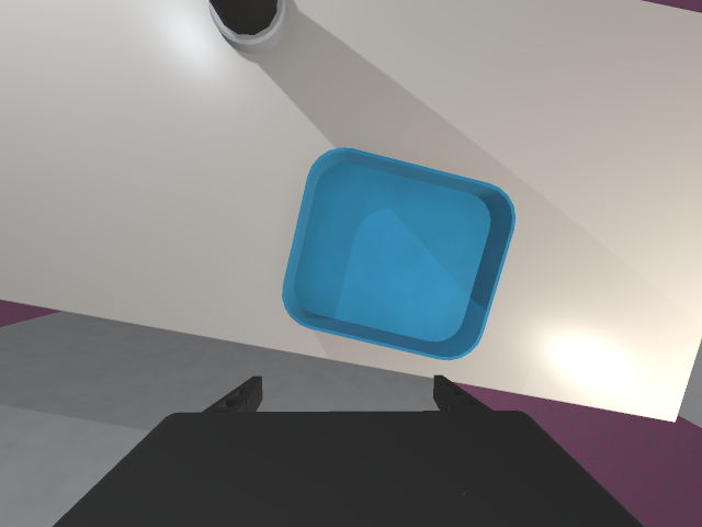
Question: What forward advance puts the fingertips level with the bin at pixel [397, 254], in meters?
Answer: 0.238

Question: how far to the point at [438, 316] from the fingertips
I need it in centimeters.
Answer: 27.0

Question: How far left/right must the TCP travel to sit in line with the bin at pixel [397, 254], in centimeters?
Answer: 6.5 right

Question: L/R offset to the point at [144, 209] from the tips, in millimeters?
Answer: 266 left

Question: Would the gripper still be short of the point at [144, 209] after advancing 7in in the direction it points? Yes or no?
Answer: yes

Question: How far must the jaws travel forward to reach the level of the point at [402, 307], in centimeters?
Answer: 23.9

